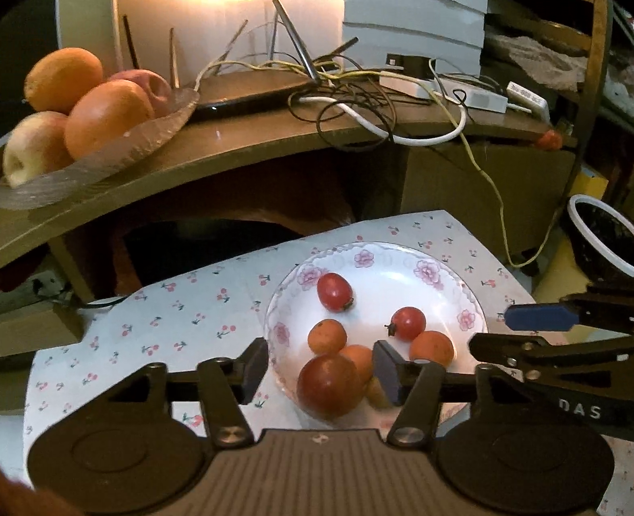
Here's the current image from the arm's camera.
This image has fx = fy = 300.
estimated depth of the white floral plate @ (446, 278) (centimetres) = 26
the large dark red fruit @ (328, 384) depth value (centimetres) = 17
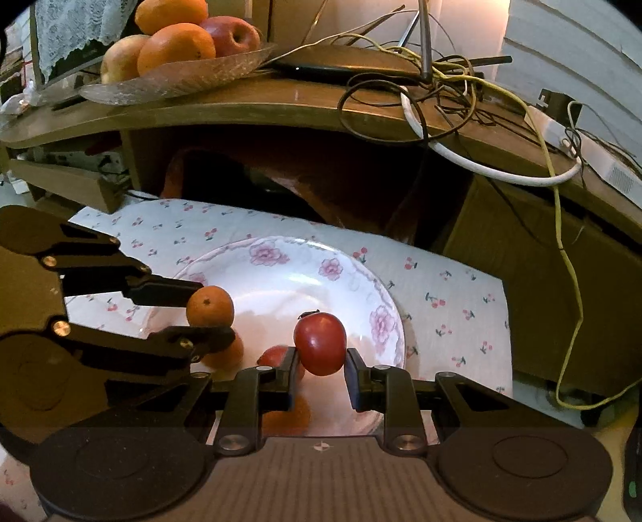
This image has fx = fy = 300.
estimated depth of the wooden shelf @ (281, 105) (centimetres) = 21
the red tomato @ (320, 343) depth value (centimetres) = 14
